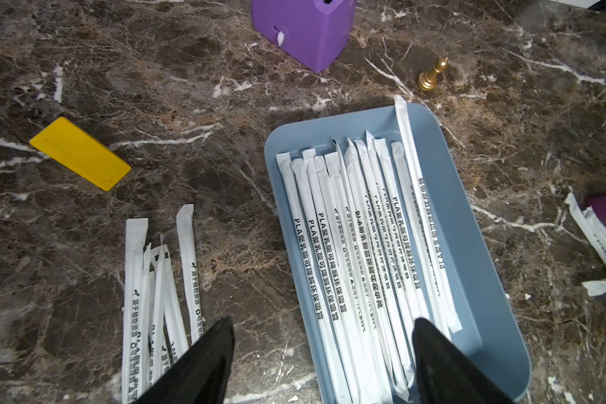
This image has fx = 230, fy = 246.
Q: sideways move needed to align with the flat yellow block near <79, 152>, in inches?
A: The side-to-side move that centers the gripper on the flat yellow block near <79, 152> is 7.9 inches to the left.
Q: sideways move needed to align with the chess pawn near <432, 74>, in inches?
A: The side-to-side move that centers the gripper on the chess pawn near <432, 74> is 5.7 inches to the right.
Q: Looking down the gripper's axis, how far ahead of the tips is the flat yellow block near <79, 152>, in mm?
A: Measured along the approach axis, the fingertips are short of the flat yellow block near <79, 152> by 126 millimetres.
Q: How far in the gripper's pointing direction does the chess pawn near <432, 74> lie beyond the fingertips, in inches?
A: The fingertips would draw level with the chess pawn near <432, 74> after a forward move of 10.4 inches.
